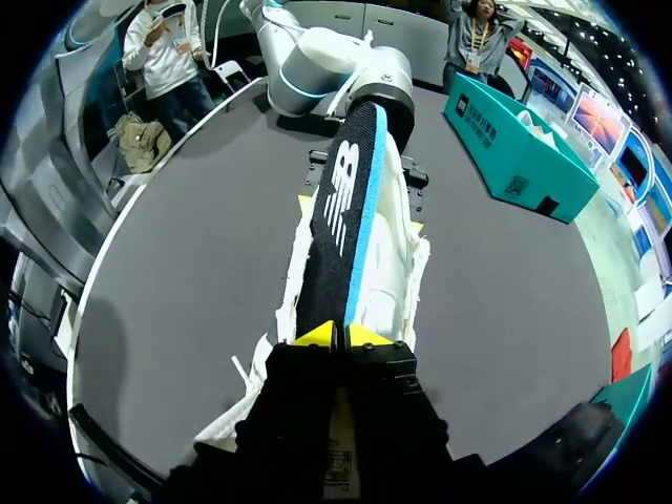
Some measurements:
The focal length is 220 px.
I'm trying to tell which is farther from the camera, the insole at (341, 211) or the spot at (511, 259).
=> the spot at (511, 259)
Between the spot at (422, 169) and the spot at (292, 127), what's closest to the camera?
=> the spot at (422, 169)
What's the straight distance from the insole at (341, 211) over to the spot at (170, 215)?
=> about 27.1 cm
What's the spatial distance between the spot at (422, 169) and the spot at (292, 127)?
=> about 28.5 cm
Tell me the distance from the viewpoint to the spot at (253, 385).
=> about 14.9 cm
